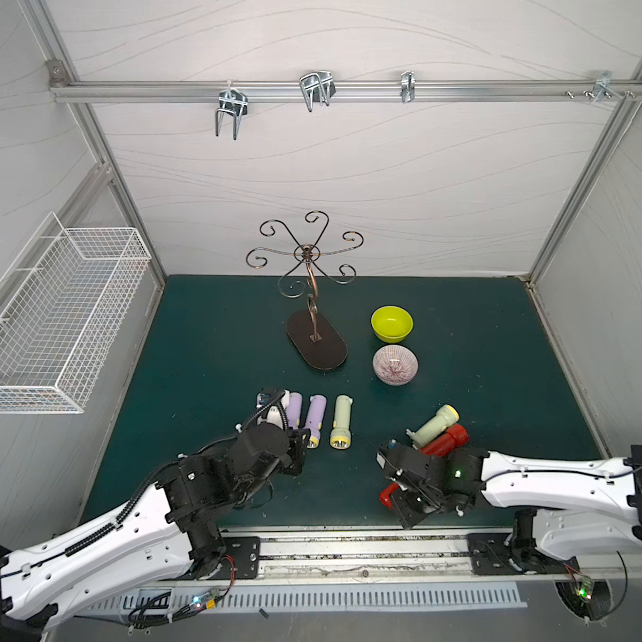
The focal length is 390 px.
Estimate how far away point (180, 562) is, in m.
0.61
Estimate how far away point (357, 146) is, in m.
0.94
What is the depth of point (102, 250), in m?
0.81
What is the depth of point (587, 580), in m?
0.72
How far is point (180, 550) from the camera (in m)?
0.62
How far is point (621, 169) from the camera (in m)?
0.92
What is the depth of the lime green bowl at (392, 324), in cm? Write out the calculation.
True size ≈ 11.5 cm
Endpoints: (372, 324), (412, 324)
Size in pixels = 412 - 372 = 40 px
Depth = focal length × true size / size in pixels = 390 × 11.5 / 40 = 112.1 cm
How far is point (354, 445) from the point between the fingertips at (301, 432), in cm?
17.9
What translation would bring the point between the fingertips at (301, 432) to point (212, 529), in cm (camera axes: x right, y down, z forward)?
-14.5, 14.1, -8.4
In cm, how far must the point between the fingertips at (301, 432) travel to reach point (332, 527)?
22.4
